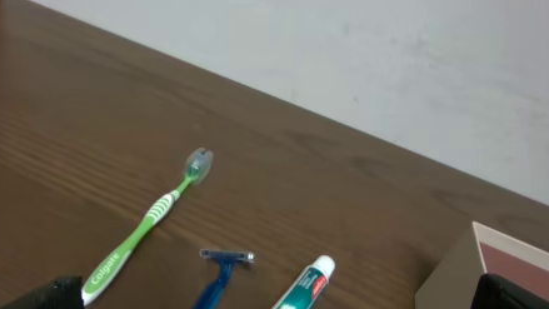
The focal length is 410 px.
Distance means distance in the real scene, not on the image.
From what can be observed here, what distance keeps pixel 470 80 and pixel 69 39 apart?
564 mm

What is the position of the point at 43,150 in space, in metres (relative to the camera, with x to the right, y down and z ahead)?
(-0.209, -0.003, 0.364)

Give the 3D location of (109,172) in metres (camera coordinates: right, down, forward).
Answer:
(-0.151, 0.016, 0.370)

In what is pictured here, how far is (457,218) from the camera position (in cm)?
50.1

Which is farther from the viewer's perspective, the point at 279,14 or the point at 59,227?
the point at 279,14

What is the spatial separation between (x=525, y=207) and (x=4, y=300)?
0.630 m

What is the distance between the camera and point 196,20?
23.49 inches

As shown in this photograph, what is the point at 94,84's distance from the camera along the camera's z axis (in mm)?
490

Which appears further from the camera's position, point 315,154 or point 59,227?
point 315,154

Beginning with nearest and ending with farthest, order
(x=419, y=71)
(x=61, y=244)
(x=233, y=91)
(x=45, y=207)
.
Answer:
(x=61, y=244) < (x=45, y=207) < (x=419, y=71) < (x=233, y=91)

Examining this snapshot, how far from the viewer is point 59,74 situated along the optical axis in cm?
48.3

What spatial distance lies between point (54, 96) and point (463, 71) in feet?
1.678

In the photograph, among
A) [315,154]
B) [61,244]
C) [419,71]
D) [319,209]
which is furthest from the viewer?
[419,71]

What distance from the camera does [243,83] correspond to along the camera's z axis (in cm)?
62.7

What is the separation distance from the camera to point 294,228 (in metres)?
0.387

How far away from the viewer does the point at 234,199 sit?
39.5cm

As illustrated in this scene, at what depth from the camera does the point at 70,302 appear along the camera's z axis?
3.57 inches

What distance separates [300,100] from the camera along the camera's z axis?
24.42 inches

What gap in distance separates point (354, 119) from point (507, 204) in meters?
0.247

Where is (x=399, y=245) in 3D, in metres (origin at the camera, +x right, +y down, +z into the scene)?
(0.128, 0.094, 0.418)

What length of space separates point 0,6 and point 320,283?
2.001 ft

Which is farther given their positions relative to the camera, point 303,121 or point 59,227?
point 303,121

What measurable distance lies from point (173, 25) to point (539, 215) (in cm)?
60.1
